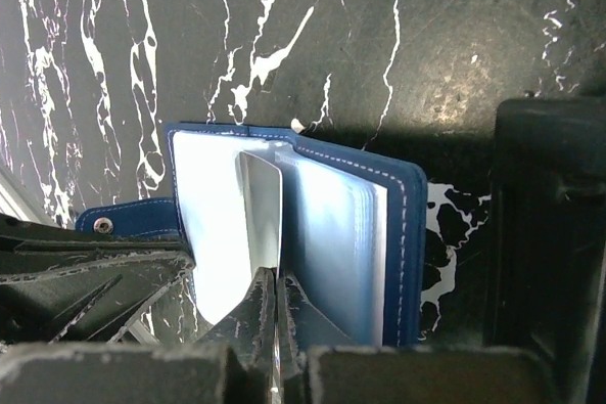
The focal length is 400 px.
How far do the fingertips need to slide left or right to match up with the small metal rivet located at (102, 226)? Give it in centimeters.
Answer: Looks like 9 centimeters to the left.
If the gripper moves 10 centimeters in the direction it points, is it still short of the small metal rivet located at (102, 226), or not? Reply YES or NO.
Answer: NO
